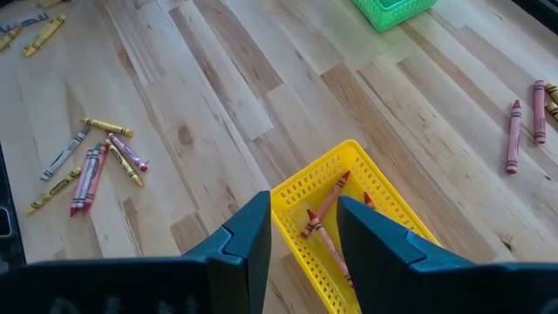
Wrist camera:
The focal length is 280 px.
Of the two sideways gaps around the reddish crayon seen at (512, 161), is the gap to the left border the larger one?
yes
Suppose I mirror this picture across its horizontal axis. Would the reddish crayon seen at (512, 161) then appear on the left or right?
right
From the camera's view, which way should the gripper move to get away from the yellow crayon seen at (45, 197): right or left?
right
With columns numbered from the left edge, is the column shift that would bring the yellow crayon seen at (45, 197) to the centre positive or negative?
positive
